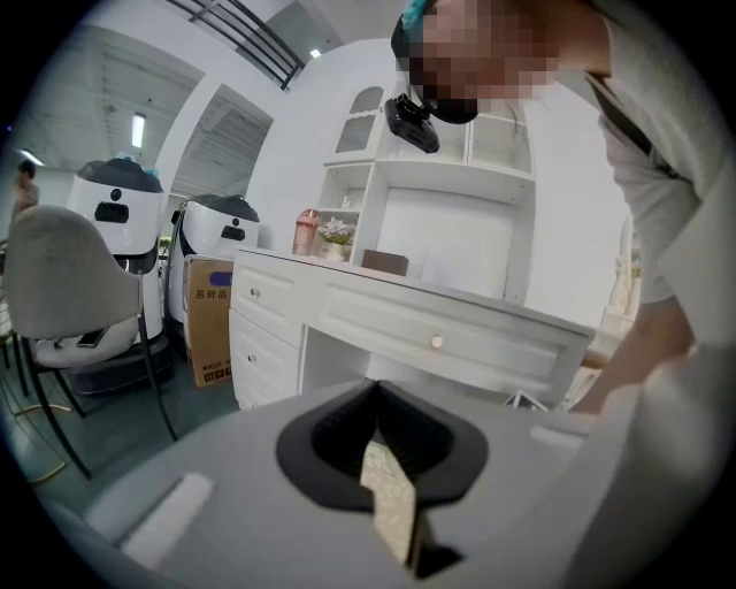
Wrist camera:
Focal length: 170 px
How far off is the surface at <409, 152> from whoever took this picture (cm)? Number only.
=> 85
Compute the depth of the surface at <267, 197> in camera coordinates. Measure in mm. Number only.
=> 1320
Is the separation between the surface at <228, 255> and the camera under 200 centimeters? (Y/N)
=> Y
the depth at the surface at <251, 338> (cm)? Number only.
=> 50
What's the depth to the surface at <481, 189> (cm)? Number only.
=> 67
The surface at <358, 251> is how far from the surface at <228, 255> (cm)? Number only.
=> 88
